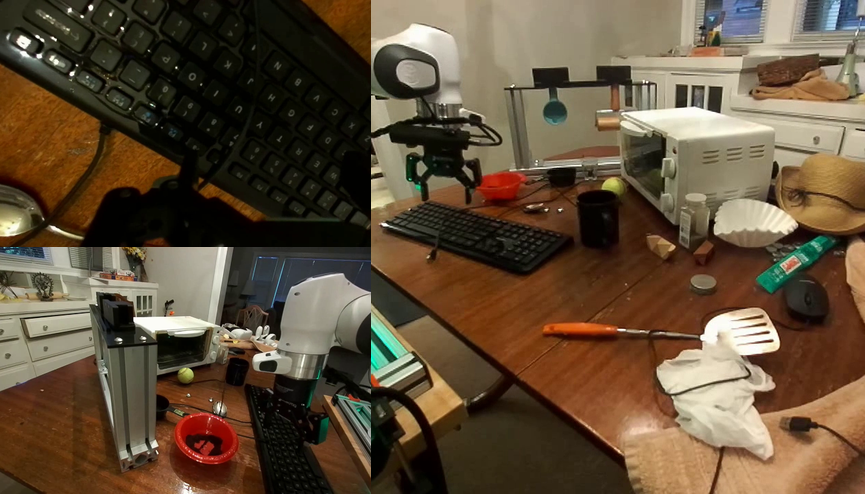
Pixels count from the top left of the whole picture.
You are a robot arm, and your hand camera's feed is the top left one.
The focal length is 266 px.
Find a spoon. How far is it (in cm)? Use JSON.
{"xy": [9, 209], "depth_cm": 18.0}
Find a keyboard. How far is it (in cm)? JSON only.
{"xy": [304, 144], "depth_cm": 19.4}
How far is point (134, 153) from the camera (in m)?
0.20
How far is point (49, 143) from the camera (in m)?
0.19
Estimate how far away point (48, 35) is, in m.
0.15
